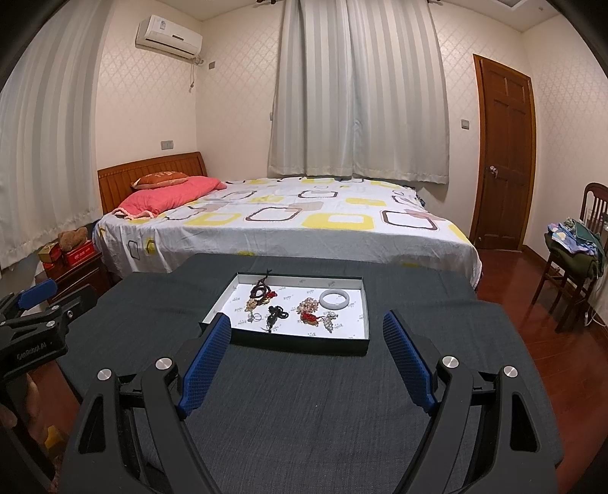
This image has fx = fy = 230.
- What is the Euclidean distance between the spot at pixel 168,274 and the spot at pixel 222,307? (in meters) Format: JSON
- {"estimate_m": 0.29}
- The spot at pixel 493,267 is how far from the camera? (in meters) Format: JSON
- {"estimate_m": 1.62}
- Tell me how far into the scene the spot at pixel 222,307 sits, measured from the camera. (in meters) Format: JSON
- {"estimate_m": 0.51}
- What's the additional depth of the spot at pixel 505,262 compared with the spot at pixel 168,274? (in meters) Format: JSON
- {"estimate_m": 1.02}
